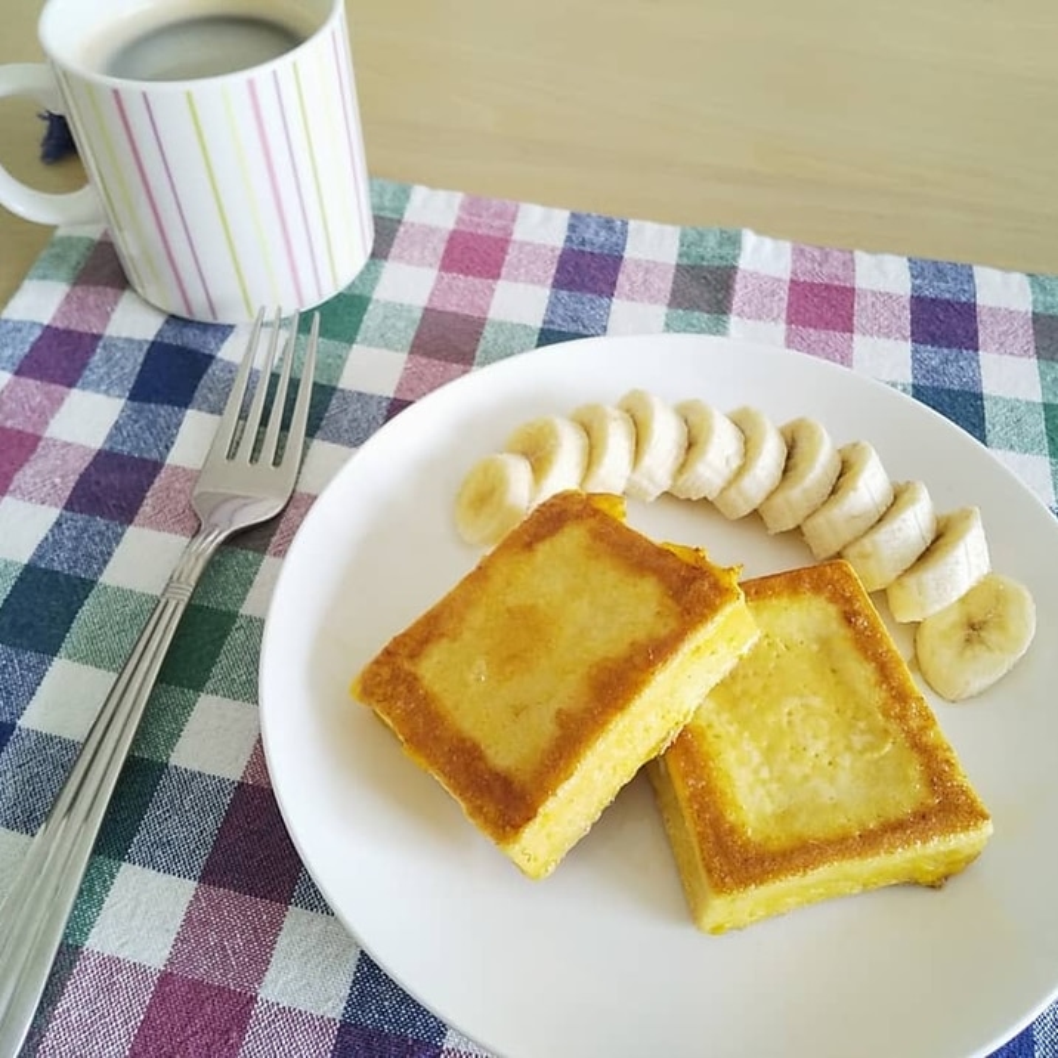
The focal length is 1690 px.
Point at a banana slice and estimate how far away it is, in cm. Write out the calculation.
Location: (975, 637)
Endpoints: (928, 683), (1027, 588)
Size in pixels = √((1027 − 928)² + (683 − 588)²) = 137 px
Real size ≈ 3.5 cm
Depth = focal length × real size / size in pixels = 1690 × 3.5 / 137 = 43.2 cm
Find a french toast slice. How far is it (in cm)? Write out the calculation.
Location: (556, 673)
Endpoints: (435, 776), (701, 554)
Size in pixels = √((701 − 435)² + (776 − 554)²) = 346 px
Real size ≈ 8.4 cm
Depth = focal length × real size / size in pixels = 1690 × 8.4 / 346 = 41.0 cm
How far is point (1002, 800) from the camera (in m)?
0.409
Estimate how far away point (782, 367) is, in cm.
48.1
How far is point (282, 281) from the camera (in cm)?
52.7
